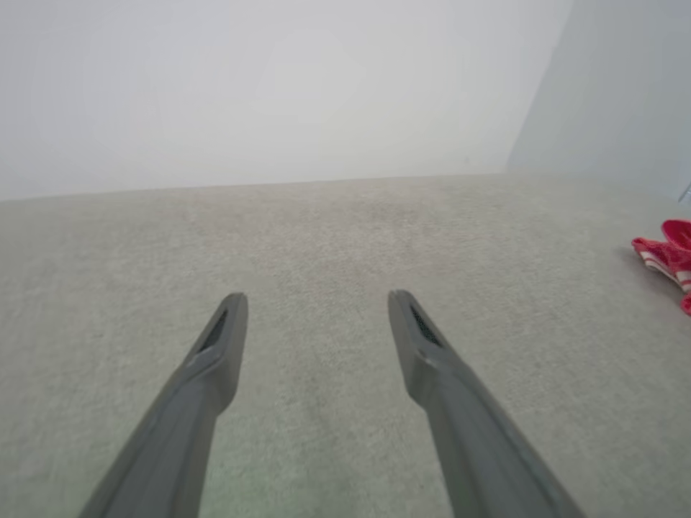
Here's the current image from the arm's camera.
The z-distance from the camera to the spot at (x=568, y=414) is 17.7 centimeters.
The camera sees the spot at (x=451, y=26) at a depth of 49.6 centimeters.
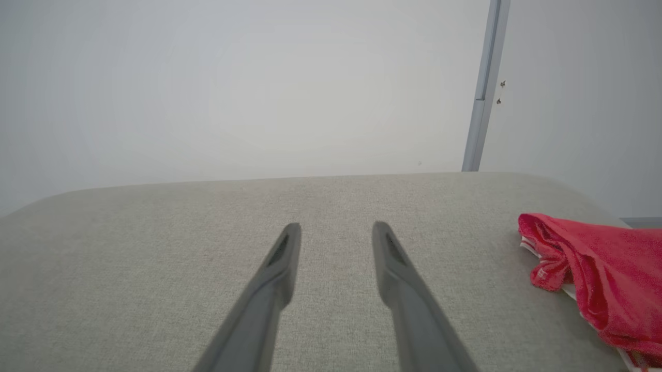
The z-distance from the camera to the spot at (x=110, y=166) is 64.9 centimeters.
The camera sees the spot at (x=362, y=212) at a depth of 33.4 centimeters.
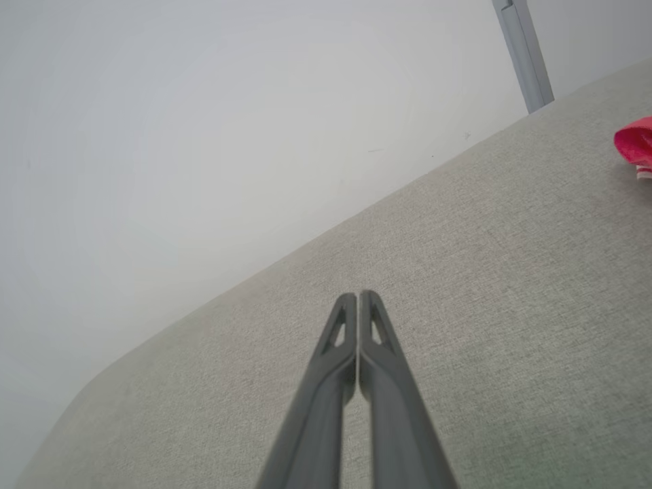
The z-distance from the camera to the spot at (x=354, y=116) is 52.6 centimeters.
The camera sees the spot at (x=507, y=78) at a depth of 50.4 centimeters.
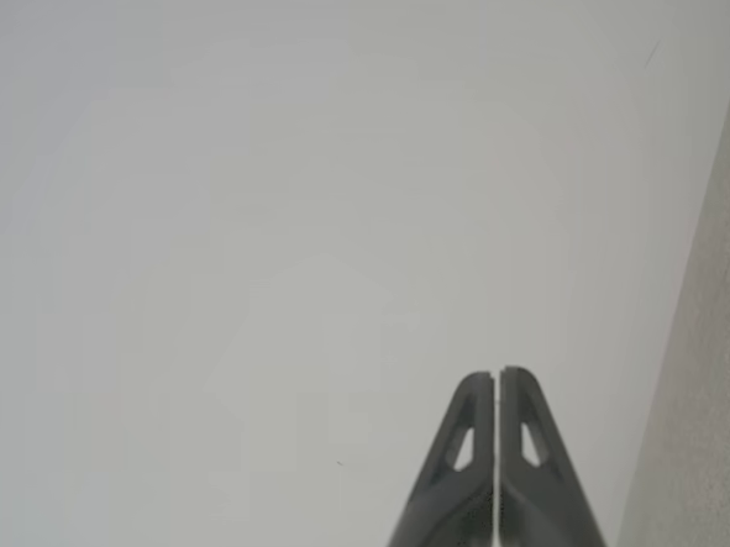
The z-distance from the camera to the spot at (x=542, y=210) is 54.7 centimeters.
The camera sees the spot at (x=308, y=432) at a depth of 67.6 centimeters.
